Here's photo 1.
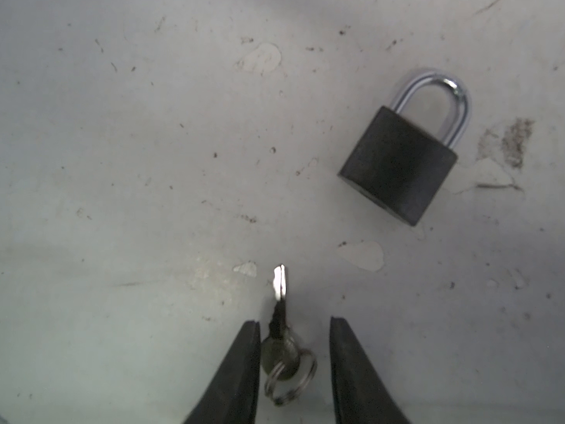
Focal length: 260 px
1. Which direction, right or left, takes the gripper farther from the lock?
left
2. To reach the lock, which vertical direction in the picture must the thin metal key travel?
up
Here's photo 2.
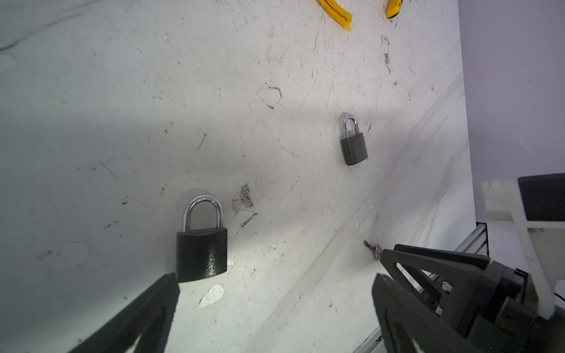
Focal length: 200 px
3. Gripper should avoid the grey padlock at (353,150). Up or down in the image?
down
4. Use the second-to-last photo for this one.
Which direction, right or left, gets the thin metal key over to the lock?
right
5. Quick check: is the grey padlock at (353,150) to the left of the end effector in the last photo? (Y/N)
N.
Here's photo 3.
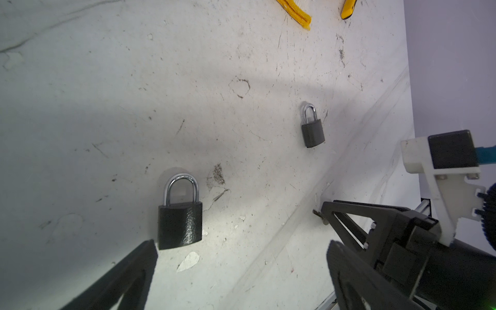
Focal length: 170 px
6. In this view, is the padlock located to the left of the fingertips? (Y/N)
Y.
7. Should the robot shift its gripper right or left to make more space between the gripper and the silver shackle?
right
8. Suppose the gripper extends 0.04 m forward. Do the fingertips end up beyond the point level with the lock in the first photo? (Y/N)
Y.
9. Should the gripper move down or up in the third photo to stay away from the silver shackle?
down
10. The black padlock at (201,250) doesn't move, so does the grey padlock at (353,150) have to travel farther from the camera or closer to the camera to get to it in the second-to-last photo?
closer
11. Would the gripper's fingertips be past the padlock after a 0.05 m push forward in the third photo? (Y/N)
Y.
